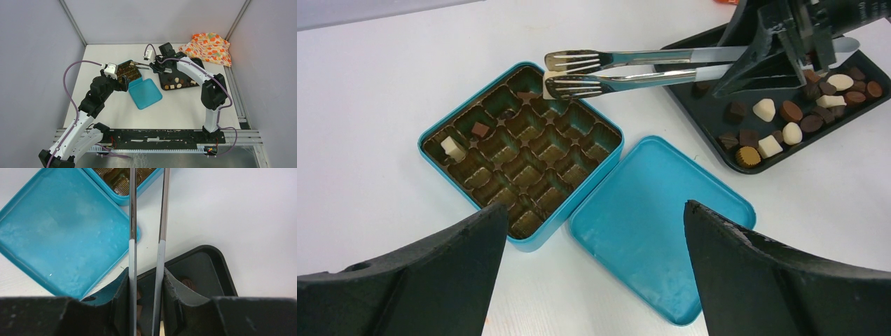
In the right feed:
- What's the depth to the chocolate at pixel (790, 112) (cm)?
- 44.9 centimetres
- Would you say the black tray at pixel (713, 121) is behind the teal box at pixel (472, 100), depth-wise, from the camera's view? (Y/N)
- Y
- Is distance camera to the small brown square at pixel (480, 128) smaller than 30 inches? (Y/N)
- Y
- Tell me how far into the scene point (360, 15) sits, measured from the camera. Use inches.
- 19.7 inches
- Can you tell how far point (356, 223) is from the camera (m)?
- 0.359 metres
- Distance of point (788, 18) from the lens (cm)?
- 19.4 centimetres
